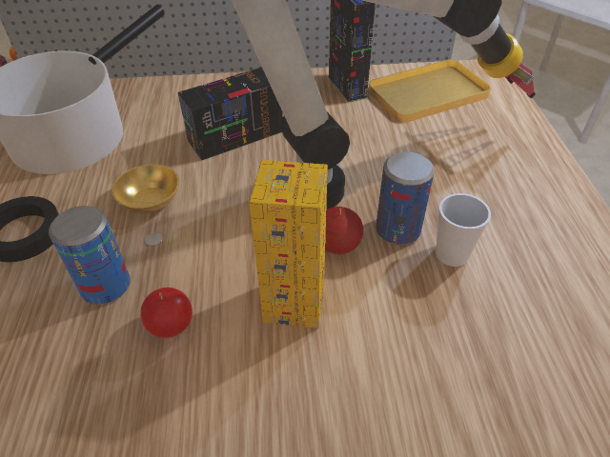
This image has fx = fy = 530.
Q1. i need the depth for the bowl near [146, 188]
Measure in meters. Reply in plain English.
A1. Looking through the camera, the bowl near [146, 188] is about 0.840 metres away.

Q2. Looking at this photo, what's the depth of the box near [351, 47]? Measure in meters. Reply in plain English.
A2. Relative to the camera, the box near [351, 47] sits at a depth of 0.933 metres.

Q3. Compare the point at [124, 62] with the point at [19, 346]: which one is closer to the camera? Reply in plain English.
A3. Looking at the point at [124, 62] and the point at [19, 346], what sits nearer the lens is the point at [19, 346].

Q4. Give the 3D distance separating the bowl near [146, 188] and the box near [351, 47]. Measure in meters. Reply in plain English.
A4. The distance from the bowl near [146, 188] to the box near [351, 47] is 0.431 metres.

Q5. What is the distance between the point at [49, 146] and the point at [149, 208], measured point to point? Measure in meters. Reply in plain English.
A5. The actual distance between the point at [49, 146] and the point at [149, 208] is close to 0.209 metres.

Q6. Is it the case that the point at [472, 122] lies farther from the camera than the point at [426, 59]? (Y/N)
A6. N

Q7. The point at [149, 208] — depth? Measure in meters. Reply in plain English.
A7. The depth of the point at [149, 208] is 0.775 metres.

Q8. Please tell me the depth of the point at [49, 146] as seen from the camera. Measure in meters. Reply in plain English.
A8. The camera sees the point at [49, 146] at a depth of 0.832 metres.

